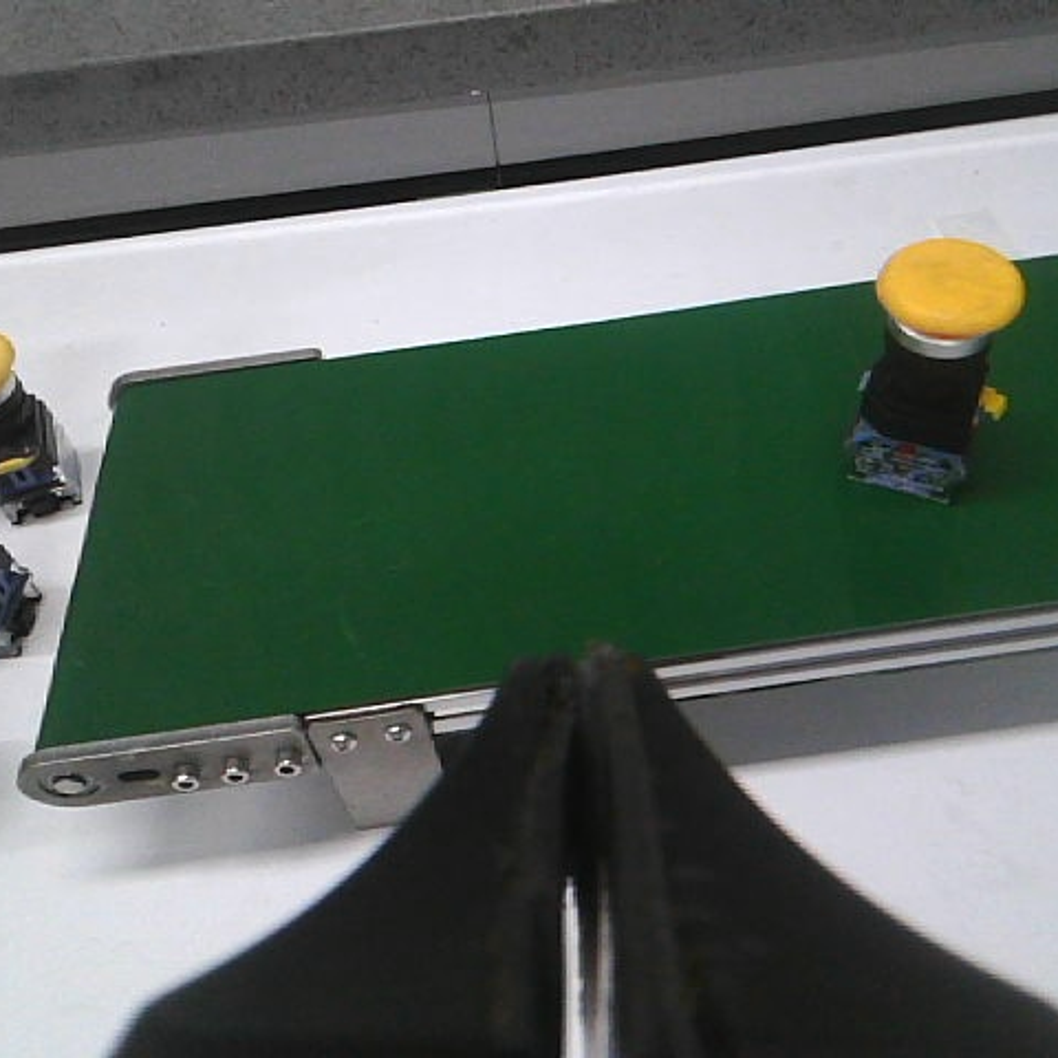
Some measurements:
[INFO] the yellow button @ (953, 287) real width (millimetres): 38
